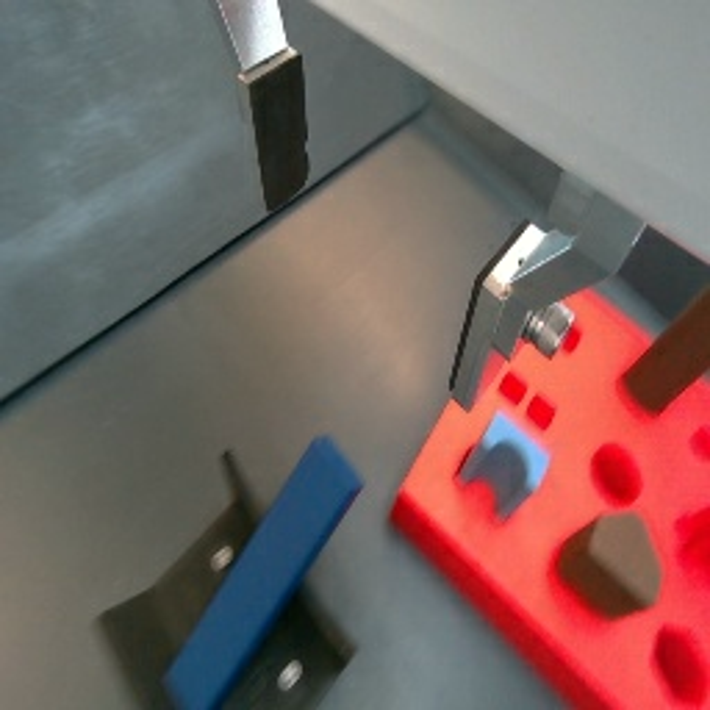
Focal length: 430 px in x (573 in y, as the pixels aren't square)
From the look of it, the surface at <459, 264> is 460 millimeters from the camera.
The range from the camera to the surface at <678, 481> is 325 millimeters.
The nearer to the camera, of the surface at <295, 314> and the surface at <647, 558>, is the surface at <647, 558>.
